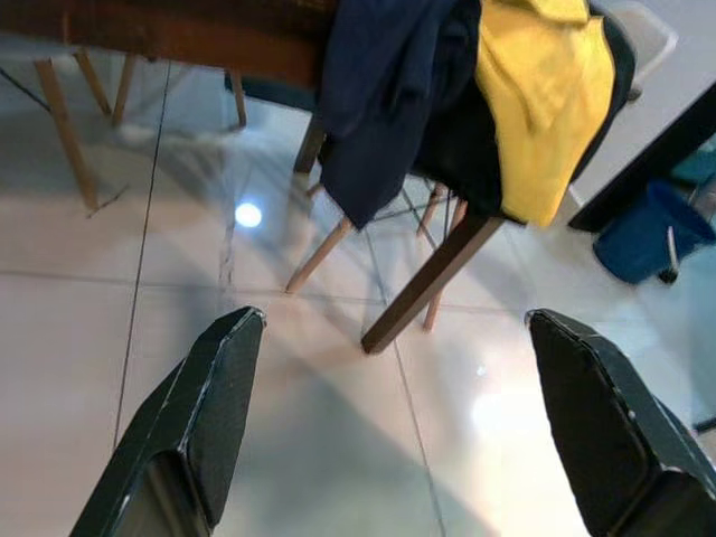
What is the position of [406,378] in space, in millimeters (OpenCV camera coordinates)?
(123, 309, 1211)

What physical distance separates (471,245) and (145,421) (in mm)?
771

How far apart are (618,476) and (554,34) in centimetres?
54.9

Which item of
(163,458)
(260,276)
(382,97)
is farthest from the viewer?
(260,276)

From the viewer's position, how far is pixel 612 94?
566 mm

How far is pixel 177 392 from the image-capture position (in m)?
0.077

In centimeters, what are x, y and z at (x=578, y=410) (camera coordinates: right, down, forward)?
(4.1, 2.8, 8.6)

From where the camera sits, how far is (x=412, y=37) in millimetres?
441

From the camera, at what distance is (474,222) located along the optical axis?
792 millimetres

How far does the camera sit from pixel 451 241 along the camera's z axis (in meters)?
0.848

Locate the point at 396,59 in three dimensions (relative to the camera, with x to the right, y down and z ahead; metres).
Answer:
(0.034, -0.189, 0.432)

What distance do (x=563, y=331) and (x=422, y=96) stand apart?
14.46 inches

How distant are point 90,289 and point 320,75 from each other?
833mm

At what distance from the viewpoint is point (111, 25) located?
0.364m

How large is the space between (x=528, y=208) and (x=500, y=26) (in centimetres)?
20.9

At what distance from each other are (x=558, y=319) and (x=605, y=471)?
34 mm

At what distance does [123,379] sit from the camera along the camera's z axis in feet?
2.974

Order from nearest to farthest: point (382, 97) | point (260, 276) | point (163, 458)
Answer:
1. point (163, 458)
2. point (382, 97)
3. point (260, 276)

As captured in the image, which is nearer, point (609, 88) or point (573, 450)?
point (573, 450)

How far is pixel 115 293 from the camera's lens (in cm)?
103.8

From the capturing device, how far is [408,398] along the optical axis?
1167 mm

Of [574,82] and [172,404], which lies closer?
[172,404]

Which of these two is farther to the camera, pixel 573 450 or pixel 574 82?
pixel 574 82
